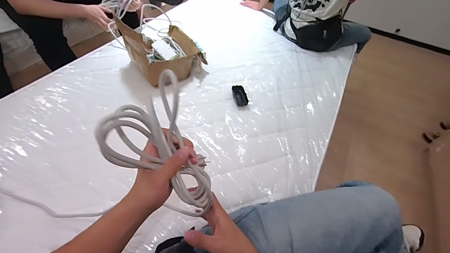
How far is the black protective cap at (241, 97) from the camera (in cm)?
88.7
